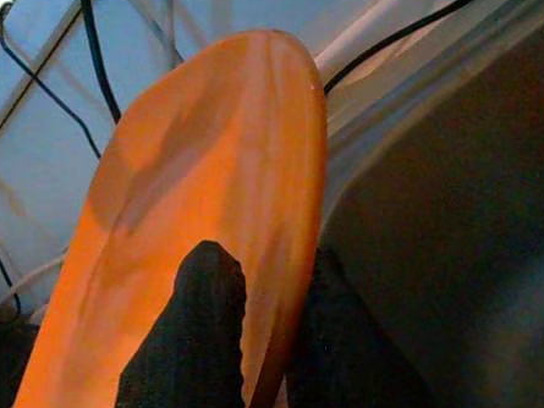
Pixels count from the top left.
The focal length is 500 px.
Guess how far the surface at column 511, row 330 is from the lens.
[A] 27 in
[B] 3 in
[C] 13 in
[D] 6 in
[C] 13 in
does the surface at column 537, row 382 sit closer to the lens than the surface at column 109, row 308 does
[A] No
[B] Yes
[A] No
How far is the surface at column 378, row 97 from where the picture was taken?
[A] 27 in
[B] 14 in
[B] 14 in
Distance of the surface at column 363, row 18 from the lens?
[A] 22 in
[B] 34 in
[C] 51 in
[D] 15 in
[D] 15 in
how far away is the surface at column 203, row 136 from the camera in this shot
[A] 13 in
[B] 8 in
[B] 8 in
what is distance between the surface at column 537, row 382 and the surface at column 94, row 337
[A] 11 in
[B] 59 in
[C] 19 in
[D] 33 in
[A] 11 in
The surface at column 109, row 308 from the surface at column 363, row 18, distance?
[A] 11 in
[B] 21 in
[A] 11 in
What's the as-the-crow-flies distance from the surface at column 378, row 97 to the surface at column 203, row 136?
[A] 7 in
[B] 4 in
[C] 25 in
[D] 14 in
[A] 7 in
